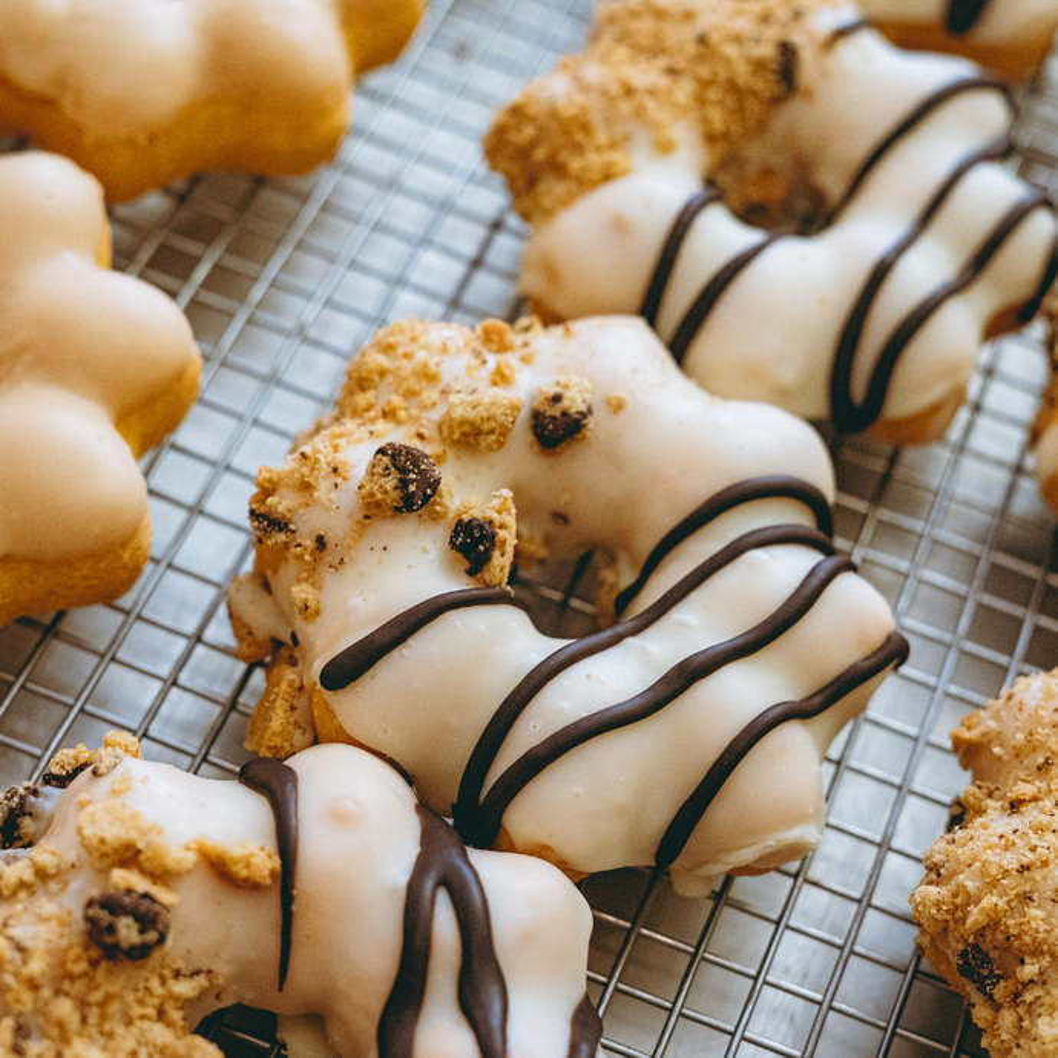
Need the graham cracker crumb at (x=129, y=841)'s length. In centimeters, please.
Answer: 1.4 cm.
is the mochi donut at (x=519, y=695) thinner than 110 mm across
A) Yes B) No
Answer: A
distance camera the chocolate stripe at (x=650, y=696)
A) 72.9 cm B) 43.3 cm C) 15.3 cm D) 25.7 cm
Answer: D
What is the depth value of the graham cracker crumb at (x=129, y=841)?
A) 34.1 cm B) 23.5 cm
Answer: B
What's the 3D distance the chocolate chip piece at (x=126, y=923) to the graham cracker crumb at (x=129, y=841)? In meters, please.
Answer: 0.010 m.
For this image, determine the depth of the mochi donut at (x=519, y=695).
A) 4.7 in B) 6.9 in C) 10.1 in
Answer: C
